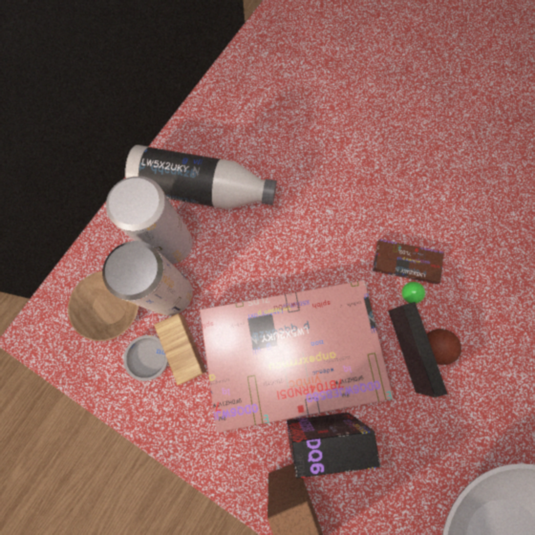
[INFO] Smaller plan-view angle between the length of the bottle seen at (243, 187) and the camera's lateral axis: 11 degrees
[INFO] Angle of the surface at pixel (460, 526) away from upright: 50 degrees
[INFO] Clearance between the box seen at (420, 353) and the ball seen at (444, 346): 4 millimetres
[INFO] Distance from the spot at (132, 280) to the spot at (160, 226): 60 millimetres
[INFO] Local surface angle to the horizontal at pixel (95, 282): 42 degrees
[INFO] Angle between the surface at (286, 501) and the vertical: 0 degrees
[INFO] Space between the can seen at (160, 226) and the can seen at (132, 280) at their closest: 9 millimetres
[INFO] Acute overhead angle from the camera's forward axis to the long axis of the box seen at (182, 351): 23 degrees
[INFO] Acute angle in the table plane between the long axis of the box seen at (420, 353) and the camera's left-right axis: 75 degrees
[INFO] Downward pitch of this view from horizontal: 77 degrees
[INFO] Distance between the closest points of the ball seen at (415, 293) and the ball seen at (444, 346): 33 millimetres
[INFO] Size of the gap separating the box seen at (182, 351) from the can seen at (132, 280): 5 millimetres
